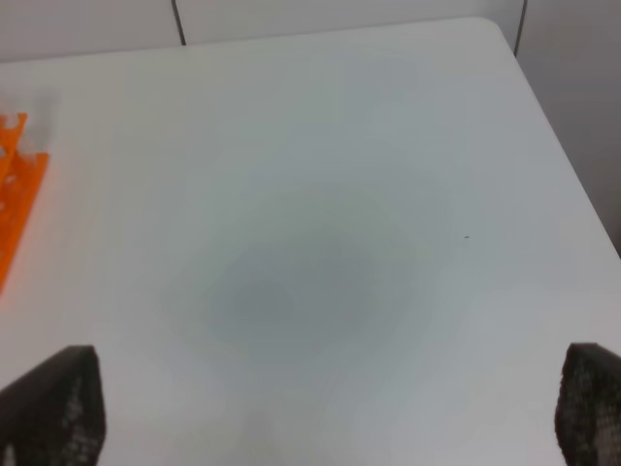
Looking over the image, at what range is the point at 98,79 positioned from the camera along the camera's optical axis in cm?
62.2

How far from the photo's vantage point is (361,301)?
421mm

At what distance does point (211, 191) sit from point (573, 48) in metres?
0.466

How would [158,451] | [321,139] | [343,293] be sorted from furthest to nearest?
[321,139] → [343,293] → [158,451]

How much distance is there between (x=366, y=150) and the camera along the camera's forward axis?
52.9cm

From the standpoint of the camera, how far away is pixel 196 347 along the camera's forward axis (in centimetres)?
40.5

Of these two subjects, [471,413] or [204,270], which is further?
[204,270]

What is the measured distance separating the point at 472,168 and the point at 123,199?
0.976 feet

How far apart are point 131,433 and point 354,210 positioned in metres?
0.234

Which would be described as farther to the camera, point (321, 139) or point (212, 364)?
point (321, 139)

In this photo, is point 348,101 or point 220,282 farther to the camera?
point 348,101

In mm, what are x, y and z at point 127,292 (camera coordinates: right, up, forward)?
(-137, -44, 440)

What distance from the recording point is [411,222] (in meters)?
0.468

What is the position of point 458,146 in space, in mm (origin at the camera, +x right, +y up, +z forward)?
(130, 78, 527)

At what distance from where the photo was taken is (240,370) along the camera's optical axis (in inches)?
15.39

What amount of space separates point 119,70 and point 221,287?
319 mm

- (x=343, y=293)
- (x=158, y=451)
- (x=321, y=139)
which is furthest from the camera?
(x=321, y=139)

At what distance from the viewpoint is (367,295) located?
424 mm

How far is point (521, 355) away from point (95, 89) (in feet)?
1.572

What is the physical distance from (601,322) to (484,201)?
0.424 ft

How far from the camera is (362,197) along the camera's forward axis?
491 mm

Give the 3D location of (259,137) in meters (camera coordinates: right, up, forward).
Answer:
(-0.049, 0.090, 0.551)

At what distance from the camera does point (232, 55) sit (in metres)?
0.642
